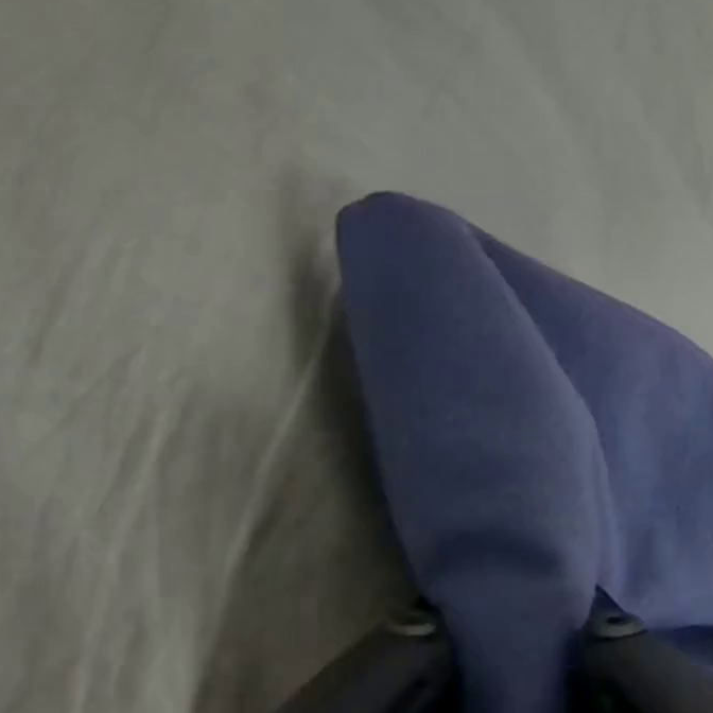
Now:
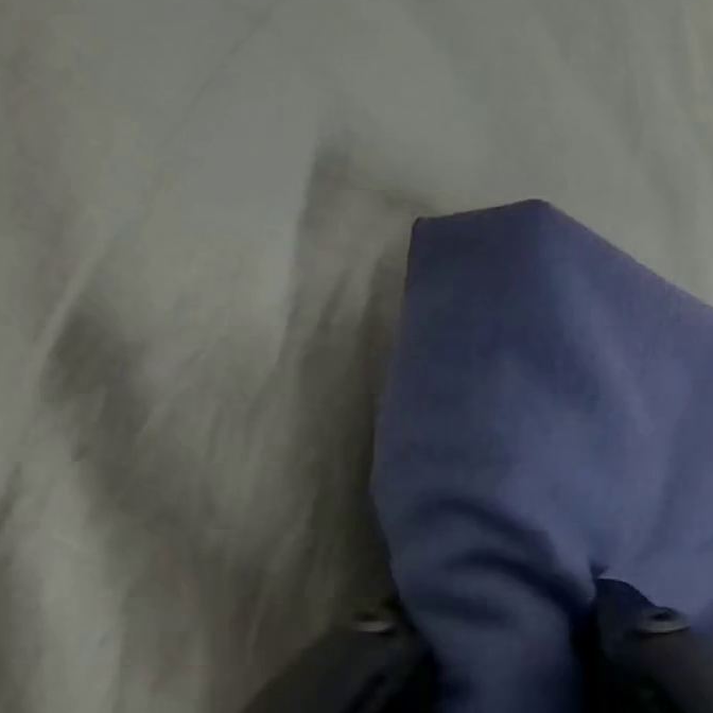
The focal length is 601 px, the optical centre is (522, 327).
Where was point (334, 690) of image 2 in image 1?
on the gripper
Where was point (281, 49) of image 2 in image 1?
[461, 114]
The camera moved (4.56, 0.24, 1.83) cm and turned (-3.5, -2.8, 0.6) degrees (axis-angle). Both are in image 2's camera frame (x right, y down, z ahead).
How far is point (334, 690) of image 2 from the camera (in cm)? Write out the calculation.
In image 1: it moves with the camera, so can't triangulate
Depth by eye: about 6.8 cm
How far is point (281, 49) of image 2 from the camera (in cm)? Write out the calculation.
In image 1: (461, 114)
Lens distortion: too large to triangulate
Depth by eye: about 11.9 cm
